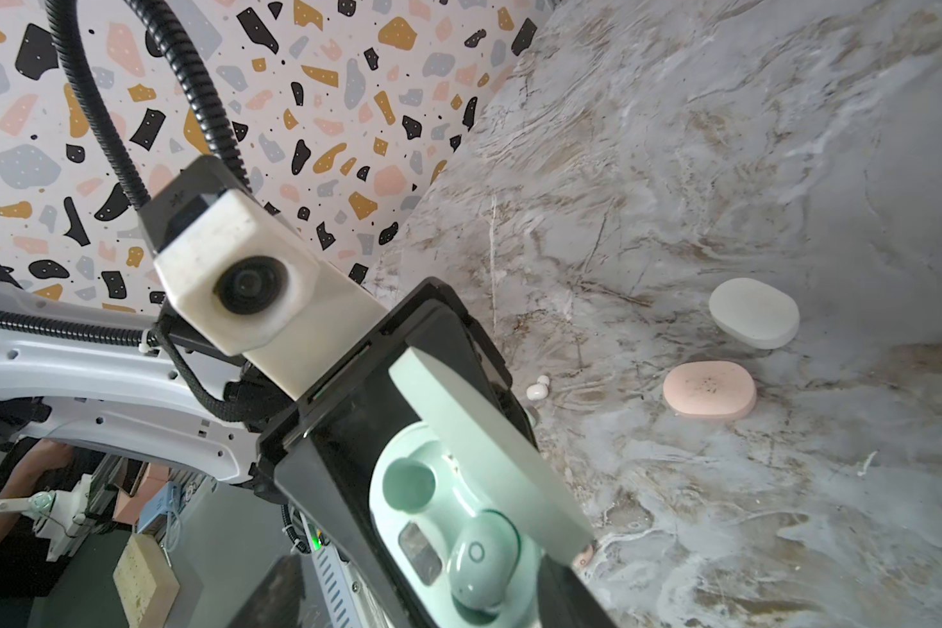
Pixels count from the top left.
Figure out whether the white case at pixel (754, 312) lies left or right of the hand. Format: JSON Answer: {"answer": "right"}
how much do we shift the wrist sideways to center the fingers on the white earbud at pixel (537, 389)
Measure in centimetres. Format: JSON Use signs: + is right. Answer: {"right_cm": 12.2}
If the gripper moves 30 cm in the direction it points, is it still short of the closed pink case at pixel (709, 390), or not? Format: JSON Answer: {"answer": false}
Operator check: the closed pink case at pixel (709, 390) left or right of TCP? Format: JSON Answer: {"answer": "right"}
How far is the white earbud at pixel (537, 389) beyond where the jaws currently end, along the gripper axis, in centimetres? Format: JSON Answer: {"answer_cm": 30.3}
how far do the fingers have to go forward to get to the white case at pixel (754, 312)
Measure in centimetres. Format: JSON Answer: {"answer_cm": 23.6}
